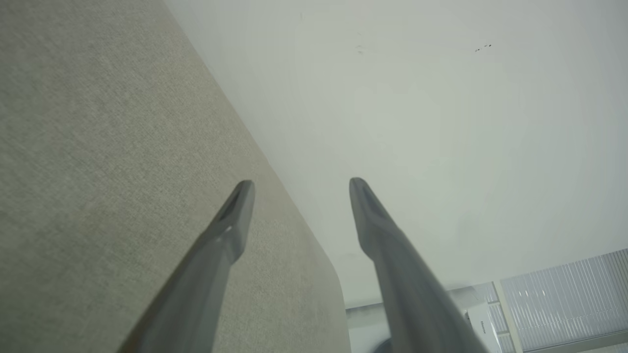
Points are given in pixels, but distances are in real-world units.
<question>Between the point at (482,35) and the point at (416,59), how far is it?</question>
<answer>14.4 centimetres.</answer>
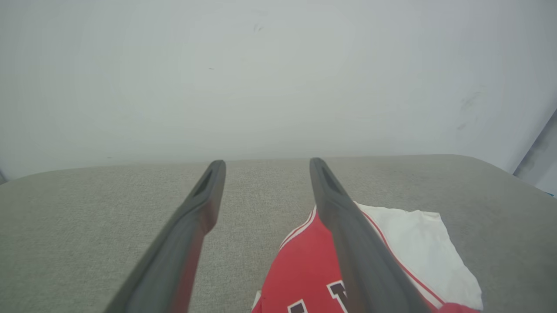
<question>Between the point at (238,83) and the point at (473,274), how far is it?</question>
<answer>52.8 centimetres.</answer>
